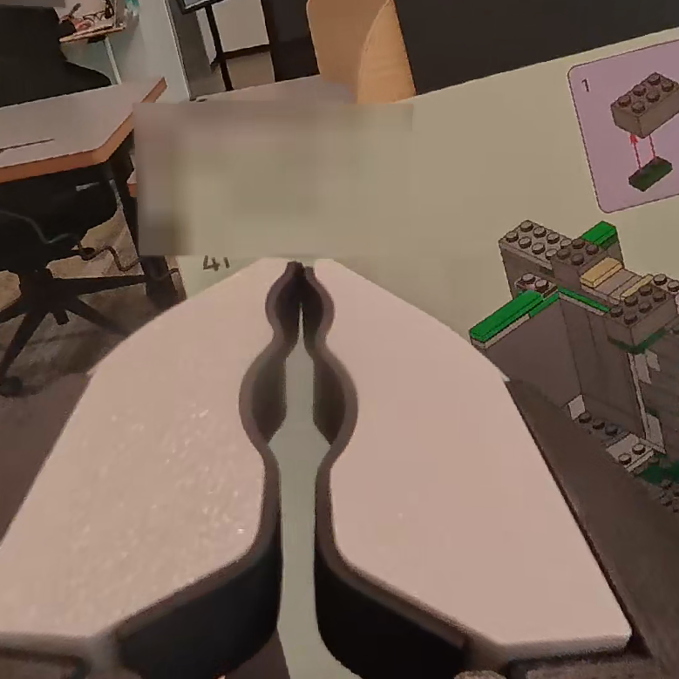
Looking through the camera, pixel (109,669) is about 2.4 inches away.
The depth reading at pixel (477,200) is 7.7 inches.
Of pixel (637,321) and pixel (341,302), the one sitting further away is pixel (637,321).
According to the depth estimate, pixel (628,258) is 7.9 inches from the camera.
